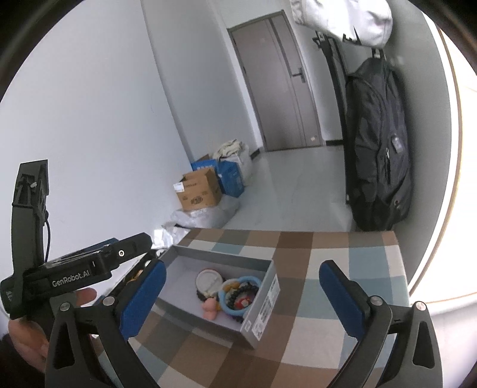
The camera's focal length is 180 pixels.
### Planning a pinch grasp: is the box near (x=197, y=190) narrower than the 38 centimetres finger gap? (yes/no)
Yes.

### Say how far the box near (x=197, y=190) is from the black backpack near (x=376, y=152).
Straight line: 104.4 centimetres.

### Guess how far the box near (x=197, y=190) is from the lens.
It's roughly 117.2 centimetres from the lens.

